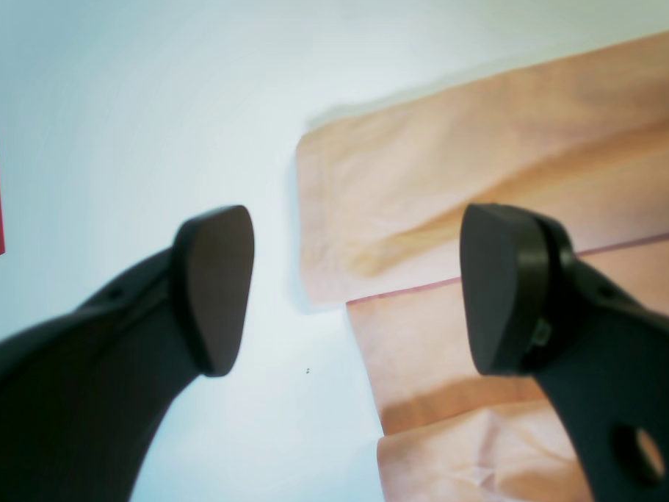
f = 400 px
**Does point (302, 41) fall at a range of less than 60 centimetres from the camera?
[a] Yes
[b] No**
[a] Yes

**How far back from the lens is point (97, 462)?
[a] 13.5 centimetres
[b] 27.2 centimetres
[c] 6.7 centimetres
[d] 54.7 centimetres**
[c] 6.7 centimetres

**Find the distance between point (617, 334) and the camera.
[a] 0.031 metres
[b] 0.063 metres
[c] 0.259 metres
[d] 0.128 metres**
[b] 0.063 metres

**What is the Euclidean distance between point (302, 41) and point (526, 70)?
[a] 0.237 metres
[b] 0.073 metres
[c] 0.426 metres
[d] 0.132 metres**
[d] 0.132 metres

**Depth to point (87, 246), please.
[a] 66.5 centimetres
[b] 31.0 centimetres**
[b] 31.0 centimetres

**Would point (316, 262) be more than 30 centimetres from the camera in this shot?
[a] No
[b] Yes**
[a] No

